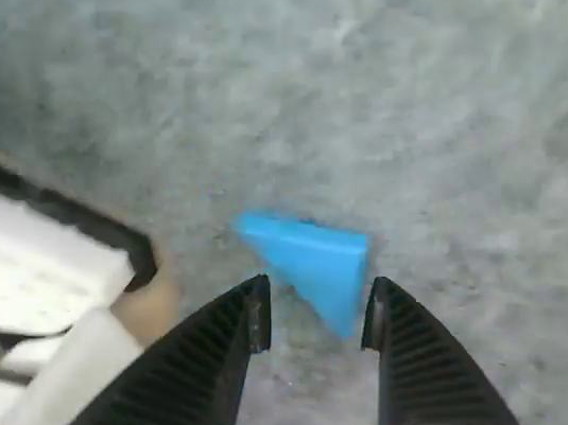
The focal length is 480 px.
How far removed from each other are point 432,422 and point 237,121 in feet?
0.251

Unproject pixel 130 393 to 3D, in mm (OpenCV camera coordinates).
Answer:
(-27, 32, 86)

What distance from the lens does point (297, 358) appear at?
5.95 inches

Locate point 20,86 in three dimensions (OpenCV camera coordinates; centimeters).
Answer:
(-6.9, -3.3, 12.8)

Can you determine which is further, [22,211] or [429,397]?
[22,211]

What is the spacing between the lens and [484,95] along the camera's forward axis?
0.102 meters

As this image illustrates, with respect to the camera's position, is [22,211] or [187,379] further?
[22,211]

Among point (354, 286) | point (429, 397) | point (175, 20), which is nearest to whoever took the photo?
point (429, 397)

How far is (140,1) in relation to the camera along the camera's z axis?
11.1cm

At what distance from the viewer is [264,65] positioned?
0.355 feet

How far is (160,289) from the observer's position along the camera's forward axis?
0.504 feet

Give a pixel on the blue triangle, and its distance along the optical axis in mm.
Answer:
(308, 254), 127 mm

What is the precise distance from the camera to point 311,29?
4.01 inches

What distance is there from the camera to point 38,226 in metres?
0.143

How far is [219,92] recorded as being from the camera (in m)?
0.114

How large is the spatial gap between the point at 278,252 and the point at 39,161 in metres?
0.072

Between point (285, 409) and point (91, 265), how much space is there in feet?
0.259

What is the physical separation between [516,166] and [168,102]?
8.3 cm
